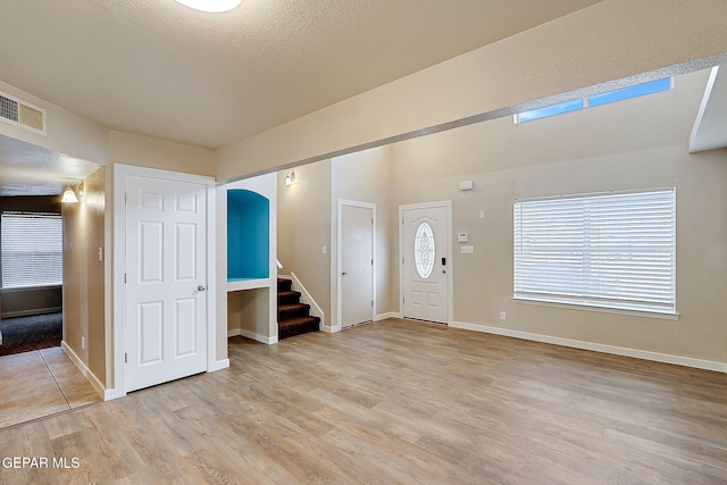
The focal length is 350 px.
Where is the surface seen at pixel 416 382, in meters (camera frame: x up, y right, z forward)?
(-1.42, 0.54, 3.54)

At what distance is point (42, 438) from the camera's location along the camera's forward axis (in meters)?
2.53

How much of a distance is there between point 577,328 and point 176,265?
4972 mm

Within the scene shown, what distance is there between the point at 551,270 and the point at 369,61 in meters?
4.23

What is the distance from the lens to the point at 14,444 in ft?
8.04

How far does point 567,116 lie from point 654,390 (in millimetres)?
3390

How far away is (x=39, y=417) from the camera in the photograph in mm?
2844

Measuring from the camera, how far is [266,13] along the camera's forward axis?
153 cm

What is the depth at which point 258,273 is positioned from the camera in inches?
202

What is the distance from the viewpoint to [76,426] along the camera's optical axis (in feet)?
8.89

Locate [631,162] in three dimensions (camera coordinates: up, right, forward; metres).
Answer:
(0.98, 3.28, 4.26)

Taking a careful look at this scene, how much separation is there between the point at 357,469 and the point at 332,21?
2508 mm

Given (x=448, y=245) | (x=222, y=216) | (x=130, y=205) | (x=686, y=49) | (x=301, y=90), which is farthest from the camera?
(x=448, y=245)

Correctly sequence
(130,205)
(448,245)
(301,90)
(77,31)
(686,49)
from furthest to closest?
(448,245) → (130,205) → (301,90) → (77,31) → (686,49)

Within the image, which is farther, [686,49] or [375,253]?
[375,253]

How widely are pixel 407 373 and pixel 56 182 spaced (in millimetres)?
4509

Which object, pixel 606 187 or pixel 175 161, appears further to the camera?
pixel 606 187

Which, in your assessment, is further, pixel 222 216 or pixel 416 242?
pixel 416 242

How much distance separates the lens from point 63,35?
1689 mm

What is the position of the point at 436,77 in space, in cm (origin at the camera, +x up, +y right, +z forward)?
(94, 42, 198)

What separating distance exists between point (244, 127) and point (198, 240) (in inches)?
55.3

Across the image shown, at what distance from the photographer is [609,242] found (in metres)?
4.50

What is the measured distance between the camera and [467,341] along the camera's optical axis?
196 inches
